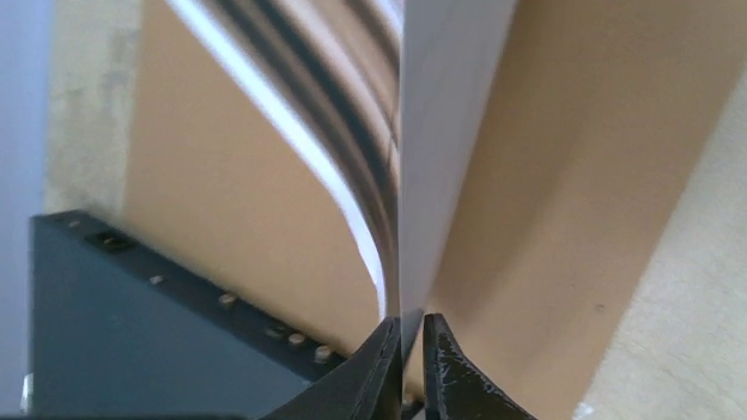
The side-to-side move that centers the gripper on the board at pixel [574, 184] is 3.2 inches right.
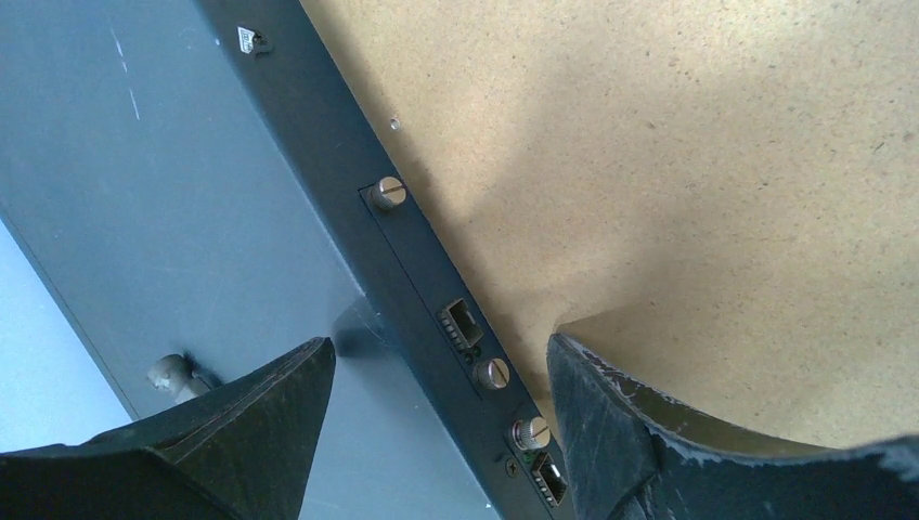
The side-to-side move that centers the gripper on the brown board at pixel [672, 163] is 2.4 inches right.
